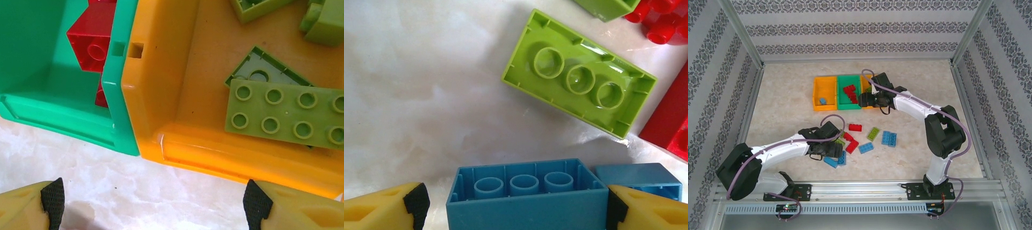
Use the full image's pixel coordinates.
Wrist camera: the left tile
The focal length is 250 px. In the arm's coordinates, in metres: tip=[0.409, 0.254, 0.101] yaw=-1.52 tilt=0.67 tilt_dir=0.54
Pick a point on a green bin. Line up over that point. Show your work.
Green bin: pixel (13, 40)
Where the gripper would land: (185, 171)
Error right in the picture ≈ -0.123 m
Error up in the picture ≈ 0.090 m
Picture right, in the arm's axes = (cos(yaw), sin(yaw)) = (cos(-1.52), sin(-1.52)) = (0.051, -0.999)
Picture up, in the arm's axes = (-sin(yaw), cos(yaw)) = (0.999, 0.051)
Move = error right * picture right + error up * picture up = -0.123 * (0.051, -0.999) + 0.090 * (0.999, 0.051) = (0.084, 0.127) m
New position = tip + move = (0.409, 0.254) + (0.084, 0.127) = (0.493, 0.381) m
Length of the move = sqrt(0.084^2 + 0.127^2) = 0.152 m
Lined up already (within 0.02 m)? 0.152 >= 0.02, so no
